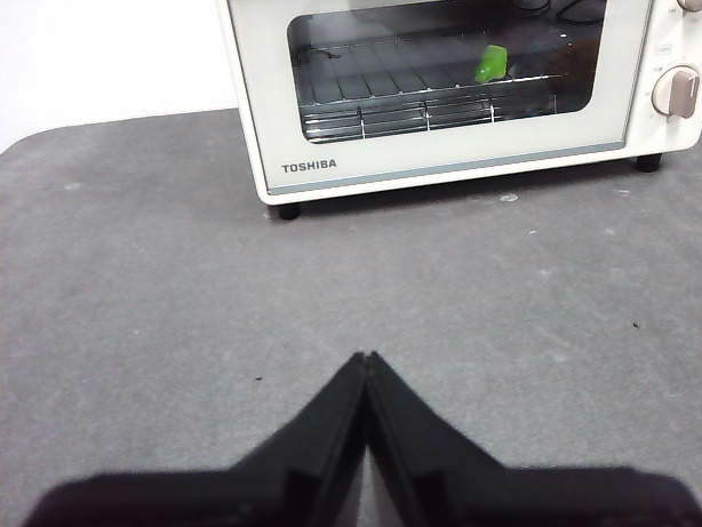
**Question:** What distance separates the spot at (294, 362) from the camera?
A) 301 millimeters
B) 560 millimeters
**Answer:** A

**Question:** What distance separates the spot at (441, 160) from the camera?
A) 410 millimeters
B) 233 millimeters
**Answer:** A

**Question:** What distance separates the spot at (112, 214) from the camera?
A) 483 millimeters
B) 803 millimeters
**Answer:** A

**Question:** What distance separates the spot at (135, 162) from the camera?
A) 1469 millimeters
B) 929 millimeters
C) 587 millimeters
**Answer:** C

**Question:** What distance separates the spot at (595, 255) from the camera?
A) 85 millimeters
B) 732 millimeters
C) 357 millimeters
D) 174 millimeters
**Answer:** C

